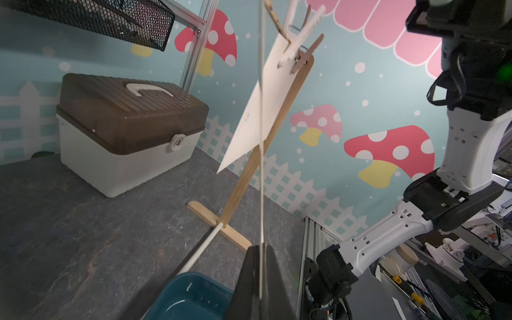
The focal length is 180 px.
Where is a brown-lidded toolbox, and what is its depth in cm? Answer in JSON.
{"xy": [132, 124], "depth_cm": 36.5}
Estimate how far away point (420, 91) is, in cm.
55.0
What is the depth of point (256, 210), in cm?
65.8
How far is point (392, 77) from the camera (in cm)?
56.2
